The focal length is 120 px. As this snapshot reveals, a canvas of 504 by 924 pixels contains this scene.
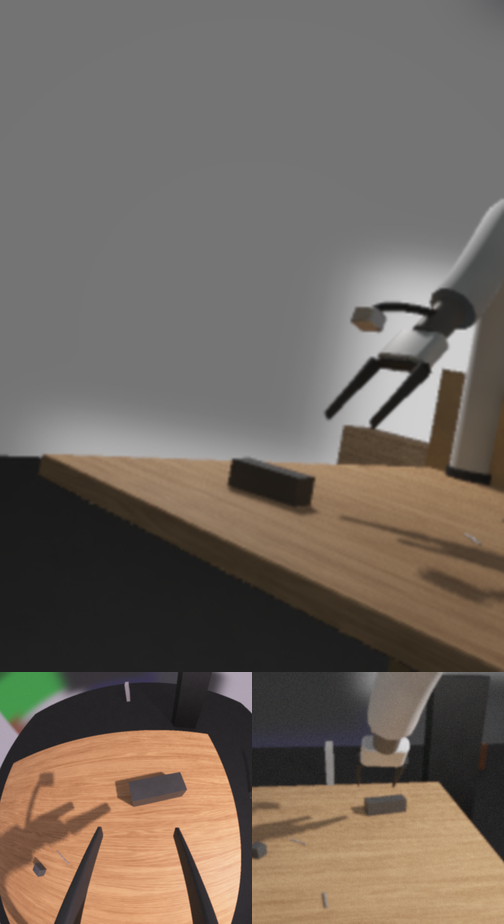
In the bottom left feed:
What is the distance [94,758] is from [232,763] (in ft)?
6.285

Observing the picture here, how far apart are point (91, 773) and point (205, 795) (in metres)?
0.277

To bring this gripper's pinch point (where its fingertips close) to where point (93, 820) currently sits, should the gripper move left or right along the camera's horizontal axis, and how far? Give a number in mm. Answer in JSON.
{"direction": "left", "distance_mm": 81}

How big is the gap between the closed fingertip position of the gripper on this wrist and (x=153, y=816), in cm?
11.8

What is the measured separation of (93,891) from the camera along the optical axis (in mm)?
190

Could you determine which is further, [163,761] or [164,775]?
[163,761]

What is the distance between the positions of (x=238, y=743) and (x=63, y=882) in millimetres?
2748

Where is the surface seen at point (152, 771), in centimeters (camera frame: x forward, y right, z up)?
(26.4, 6.1, 6.1)

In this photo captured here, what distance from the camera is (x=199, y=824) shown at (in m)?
0.207

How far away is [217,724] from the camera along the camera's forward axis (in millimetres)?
1520

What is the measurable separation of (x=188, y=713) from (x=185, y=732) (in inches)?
62.92

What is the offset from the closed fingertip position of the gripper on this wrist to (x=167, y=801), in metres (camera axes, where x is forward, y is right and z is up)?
(0.116, 0.074, 0.028)

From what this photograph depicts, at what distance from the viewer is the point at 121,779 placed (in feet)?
0.882

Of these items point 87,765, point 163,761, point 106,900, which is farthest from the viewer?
point 87,765

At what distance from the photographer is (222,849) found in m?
0.177

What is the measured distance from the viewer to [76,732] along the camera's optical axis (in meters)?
1.846

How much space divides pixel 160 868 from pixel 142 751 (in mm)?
274

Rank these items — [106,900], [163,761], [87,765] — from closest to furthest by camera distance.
[106,900]
[163,761]
[87,765]

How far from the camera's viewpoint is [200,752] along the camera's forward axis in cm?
26.7

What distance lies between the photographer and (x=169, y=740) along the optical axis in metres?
0.292

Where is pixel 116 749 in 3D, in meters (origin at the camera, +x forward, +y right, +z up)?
(0.304, -0.026, 0.132)

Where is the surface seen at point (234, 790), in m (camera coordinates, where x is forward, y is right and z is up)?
(1.069, 1.396, 0.100)

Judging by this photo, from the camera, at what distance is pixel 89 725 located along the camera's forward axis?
1.867 metres

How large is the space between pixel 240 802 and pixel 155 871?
5.280ft

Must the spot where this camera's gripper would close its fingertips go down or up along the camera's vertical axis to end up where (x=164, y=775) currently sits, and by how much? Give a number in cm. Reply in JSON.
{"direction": "up", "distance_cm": 7.9}

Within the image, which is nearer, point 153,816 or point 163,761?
point 153,816
